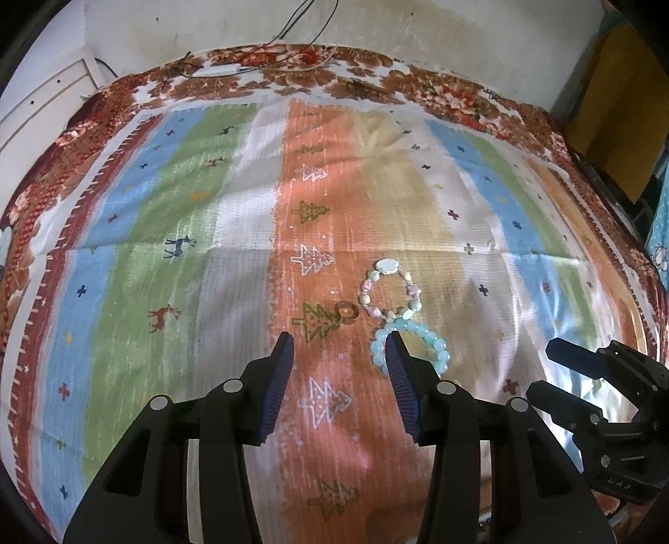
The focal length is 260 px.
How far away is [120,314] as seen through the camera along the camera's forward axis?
0.18m

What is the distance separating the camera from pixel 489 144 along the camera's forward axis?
20.84 inches

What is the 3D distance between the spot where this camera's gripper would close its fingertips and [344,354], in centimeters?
8.0

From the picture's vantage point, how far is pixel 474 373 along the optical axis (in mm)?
211

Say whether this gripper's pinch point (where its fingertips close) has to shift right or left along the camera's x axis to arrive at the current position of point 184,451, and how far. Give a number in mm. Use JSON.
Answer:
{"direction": "left", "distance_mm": 48}

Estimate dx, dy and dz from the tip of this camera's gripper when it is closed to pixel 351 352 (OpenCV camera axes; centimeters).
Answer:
(1.0, 2.8, 7.7)

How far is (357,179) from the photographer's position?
0.33 m

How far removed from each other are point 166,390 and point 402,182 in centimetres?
37.3

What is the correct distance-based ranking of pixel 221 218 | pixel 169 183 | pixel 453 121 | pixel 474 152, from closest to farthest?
pixel 221 218 → pixel 169 183 → pixel 474 152 → pixel 453 121

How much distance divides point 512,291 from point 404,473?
243 millimetres

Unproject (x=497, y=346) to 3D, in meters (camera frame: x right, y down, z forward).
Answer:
(0.168, 0.074, 0.228)

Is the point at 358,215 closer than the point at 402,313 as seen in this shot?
No

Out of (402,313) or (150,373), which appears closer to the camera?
(150,373)

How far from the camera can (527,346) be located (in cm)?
23.2

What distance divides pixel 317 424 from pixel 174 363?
126 mm

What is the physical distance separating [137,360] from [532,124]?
1.27 meters

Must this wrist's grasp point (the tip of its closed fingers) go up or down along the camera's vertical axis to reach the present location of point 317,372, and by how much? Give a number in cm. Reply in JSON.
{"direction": "down", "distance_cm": 4.0}

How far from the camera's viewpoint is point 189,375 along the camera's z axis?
0.17 m

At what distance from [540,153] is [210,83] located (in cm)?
109.3

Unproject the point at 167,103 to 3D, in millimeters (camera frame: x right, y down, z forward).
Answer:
(-426, -431, 420)

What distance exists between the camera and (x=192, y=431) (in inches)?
2.38

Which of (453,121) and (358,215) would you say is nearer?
(358,215)

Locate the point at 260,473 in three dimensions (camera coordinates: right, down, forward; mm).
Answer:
(-56, 140, 138)

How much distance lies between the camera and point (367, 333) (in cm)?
22.0

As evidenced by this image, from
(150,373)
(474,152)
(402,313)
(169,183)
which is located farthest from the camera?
(474,152)

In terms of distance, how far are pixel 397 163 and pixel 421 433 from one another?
0.39 metres

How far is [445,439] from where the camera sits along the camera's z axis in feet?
0.18
